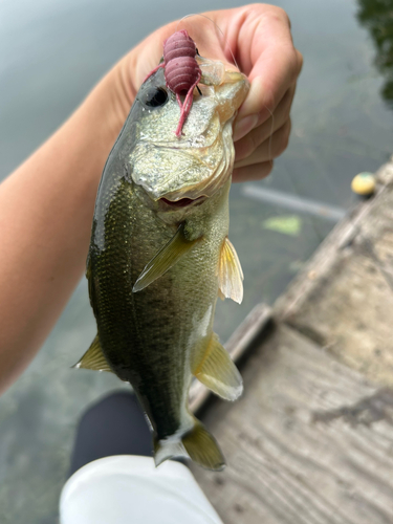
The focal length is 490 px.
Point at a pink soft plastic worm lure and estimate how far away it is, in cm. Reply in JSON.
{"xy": [180, 70], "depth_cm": 27.2}
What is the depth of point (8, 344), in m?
0.388
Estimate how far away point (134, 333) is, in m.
0.312
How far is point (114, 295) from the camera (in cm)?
30.2
